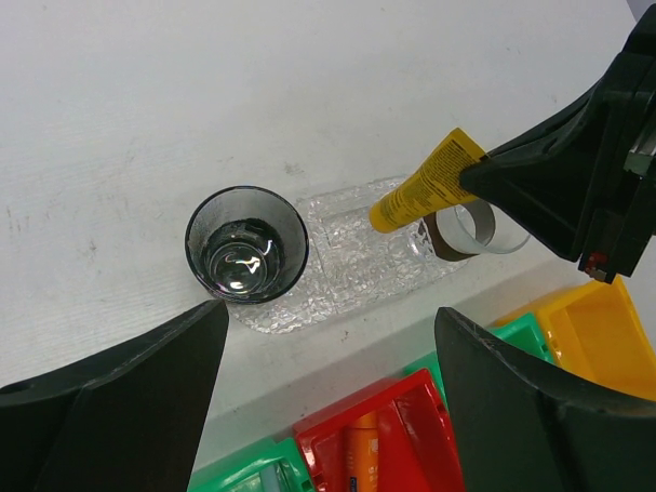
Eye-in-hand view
How far am I from the orange bin at (589, 323), measured at the fingertips?
(A) 17.2 inches (B) 35.8 inches
Answer: (A) 17.2 inches
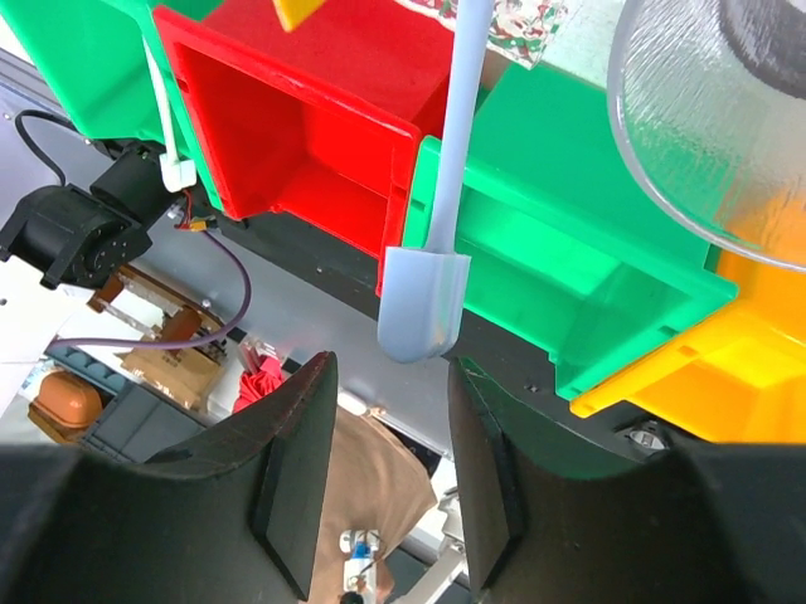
How far am I from the red bin at (334, 166), measured at the fingertips?
(A) 4.7 inches (B) 9.3 inches
Answer: (B) 9.3 inches
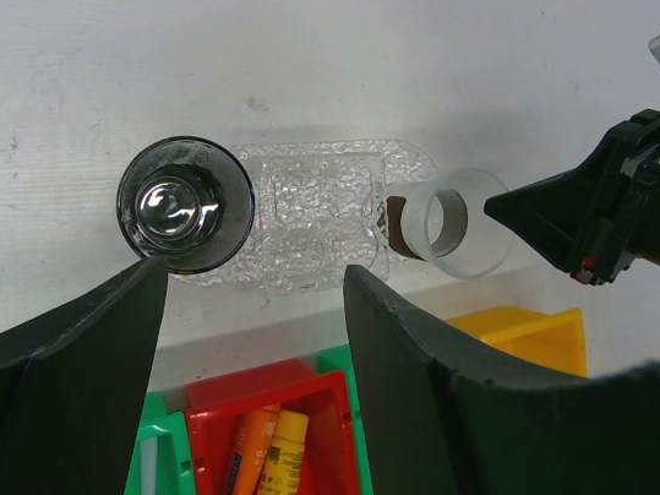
How far am I from the orange bin at (547, 340), measured at the fingertips?
(A) 31.3 inches (B) 16.8 inches (C) 9.0 inches
Answer: (B) 16.8 inches
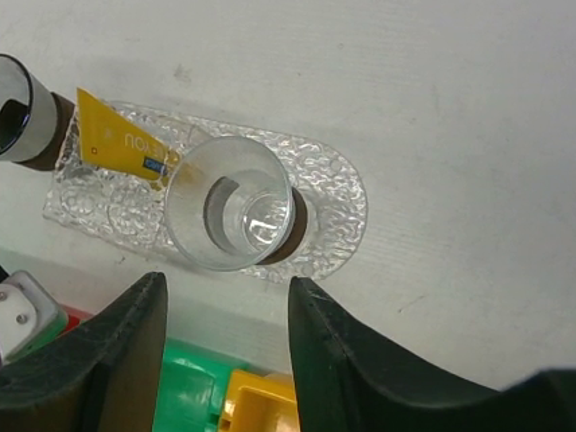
How far am I from the tube at (113, 143), measured at the fingertips?
(A) 8.2 inches (B) 4.0 inches
Answer: (A) 8.2 inches
